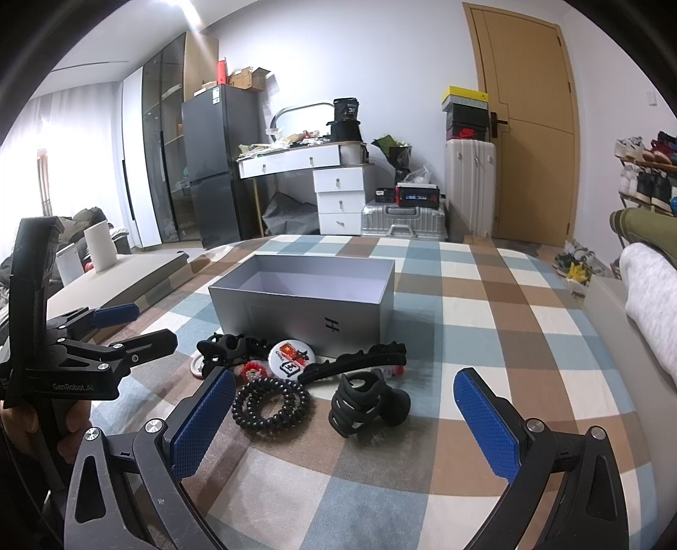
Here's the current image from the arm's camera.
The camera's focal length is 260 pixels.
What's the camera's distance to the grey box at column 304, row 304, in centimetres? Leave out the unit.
22.0

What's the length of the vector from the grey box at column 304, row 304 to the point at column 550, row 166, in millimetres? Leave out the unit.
2249

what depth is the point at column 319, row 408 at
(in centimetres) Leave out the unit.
18.9

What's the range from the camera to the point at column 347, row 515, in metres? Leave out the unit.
0.113

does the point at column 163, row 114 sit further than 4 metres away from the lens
no

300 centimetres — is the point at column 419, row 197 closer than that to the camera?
yes

